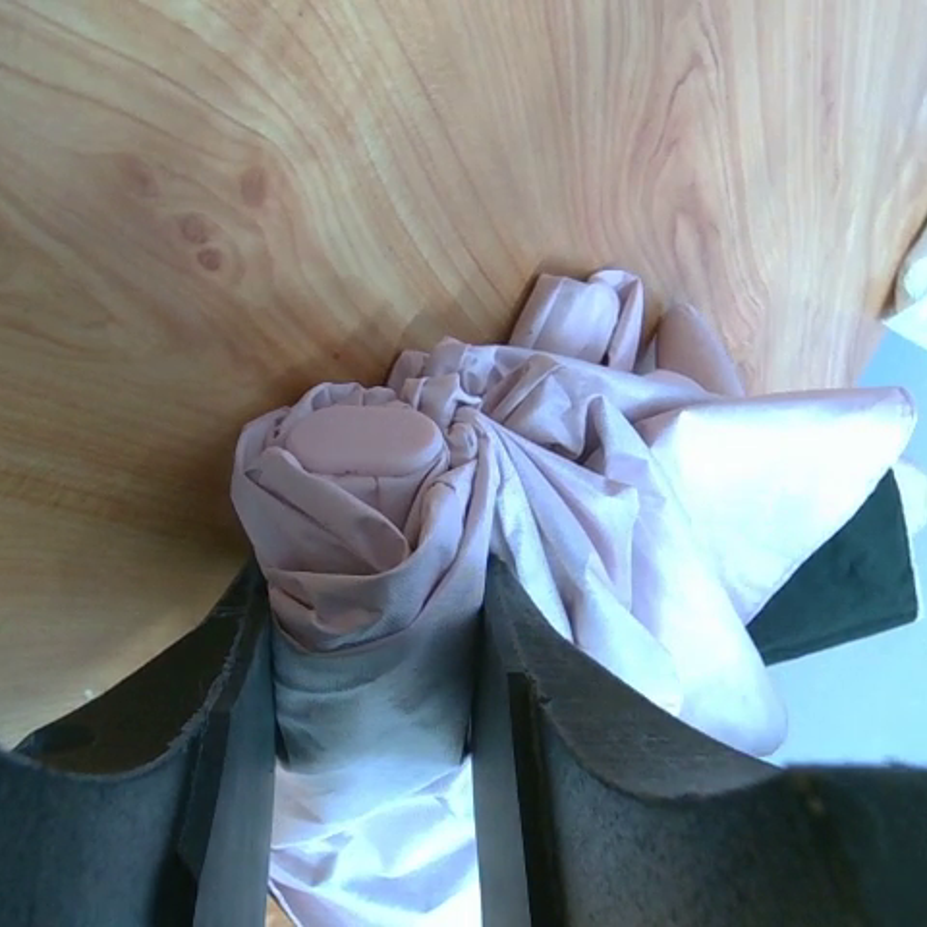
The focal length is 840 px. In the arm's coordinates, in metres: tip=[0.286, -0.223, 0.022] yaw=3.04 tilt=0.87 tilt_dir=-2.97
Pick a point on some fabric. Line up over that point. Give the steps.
Fabric: at (657, 491)
Where the gripper would land: (301, 520)
Error right in the image: about 0.054 m
Error up in the image: about 0.000 m
Image right, in the arm's axes = (cos(yaw), sin(yaw)) = (cos(3.04), sin(3.04)) = (-0.995, 0.101)
Image up, in the arm's axes = (-sin(yaw), cos(yaw)) = (-0.101, -0.995)
Move = error right * image right + error up * image up = 0.054 * (-0.995, 0.101) + 0.000 * (-0.101, -0.995) = (-0.054, 0.005) m
New position = tip + move = (0.286, -0.223) + (-0.054, 0.005) = (0.232, -0.218) m
Distance to move = sqrt((-0.054)^2 + 0.005^2) = 0.054 m
Lined up to begin with (within 0.02 m)? 0.054 >= 0.02, so no
